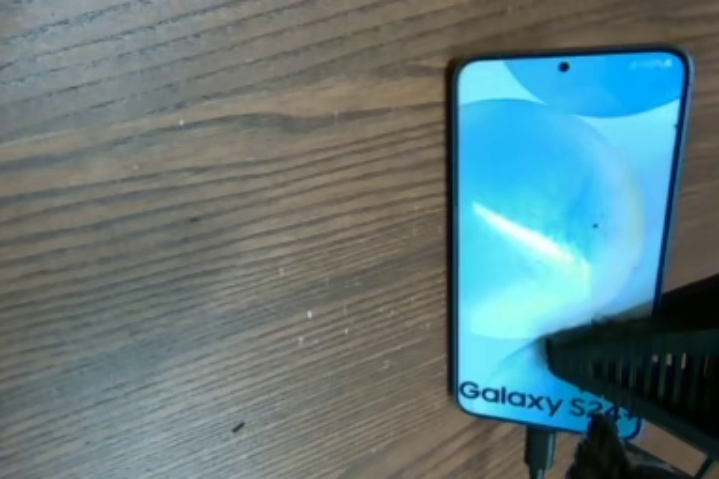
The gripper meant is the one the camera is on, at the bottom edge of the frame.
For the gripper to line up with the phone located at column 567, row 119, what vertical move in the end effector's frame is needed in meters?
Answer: up by 0.017 meters
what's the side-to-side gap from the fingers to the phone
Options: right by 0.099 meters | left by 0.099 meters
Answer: right by 0.099 meters
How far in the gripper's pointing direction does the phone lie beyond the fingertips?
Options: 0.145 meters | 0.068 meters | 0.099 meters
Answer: 0.145 meters
